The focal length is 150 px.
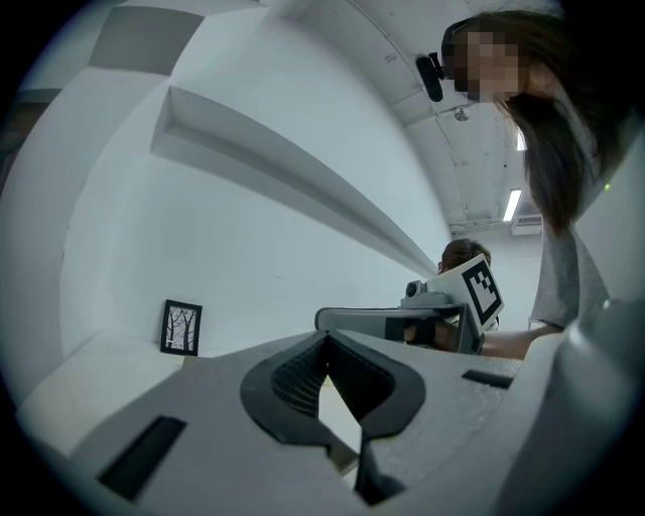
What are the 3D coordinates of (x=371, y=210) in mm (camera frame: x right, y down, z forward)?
(269, -266, 823)

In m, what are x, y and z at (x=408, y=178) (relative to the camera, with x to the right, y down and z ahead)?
(0.823, -0.761, 1.274)

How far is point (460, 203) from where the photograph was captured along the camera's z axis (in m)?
2.777

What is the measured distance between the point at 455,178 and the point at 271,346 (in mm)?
3663

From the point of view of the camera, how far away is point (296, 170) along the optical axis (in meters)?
0.597

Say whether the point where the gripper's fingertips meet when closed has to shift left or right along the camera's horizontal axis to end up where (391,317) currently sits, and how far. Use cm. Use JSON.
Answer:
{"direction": "right", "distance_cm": 4.5}

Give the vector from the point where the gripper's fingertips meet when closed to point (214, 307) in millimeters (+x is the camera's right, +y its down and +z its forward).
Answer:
(-360, 111, 303)

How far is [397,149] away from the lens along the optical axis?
118.1 cm

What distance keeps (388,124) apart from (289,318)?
5.963 feet

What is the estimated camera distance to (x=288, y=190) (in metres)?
0.617

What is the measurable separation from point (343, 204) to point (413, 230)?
0.777 meters

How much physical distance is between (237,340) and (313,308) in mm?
343

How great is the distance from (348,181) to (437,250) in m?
2.216

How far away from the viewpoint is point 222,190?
443mm

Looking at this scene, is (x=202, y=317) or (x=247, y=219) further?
(x=247, y=219)

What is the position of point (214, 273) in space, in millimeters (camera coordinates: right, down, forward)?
(-351, 54, 424)

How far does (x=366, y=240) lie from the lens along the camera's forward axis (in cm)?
97.8

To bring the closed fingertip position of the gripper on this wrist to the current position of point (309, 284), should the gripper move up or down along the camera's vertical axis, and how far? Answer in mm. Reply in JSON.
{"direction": "down", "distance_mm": 71}

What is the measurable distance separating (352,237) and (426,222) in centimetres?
133.2

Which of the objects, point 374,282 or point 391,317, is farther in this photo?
point 374,282

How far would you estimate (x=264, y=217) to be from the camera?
54.5 cm

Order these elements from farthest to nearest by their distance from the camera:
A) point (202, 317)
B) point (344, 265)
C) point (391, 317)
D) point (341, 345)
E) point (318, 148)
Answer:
point (344, 265), point (318, 148), point (202, 317), point (391, 317), point (341, 345)

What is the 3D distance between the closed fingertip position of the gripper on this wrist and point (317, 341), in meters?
0.024

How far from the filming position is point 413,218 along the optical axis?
4.040ft

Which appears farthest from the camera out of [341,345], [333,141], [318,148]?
[333,141]

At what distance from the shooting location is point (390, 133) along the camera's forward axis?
1124 mm

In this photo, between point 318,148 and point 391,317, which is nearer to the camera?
point 391,317
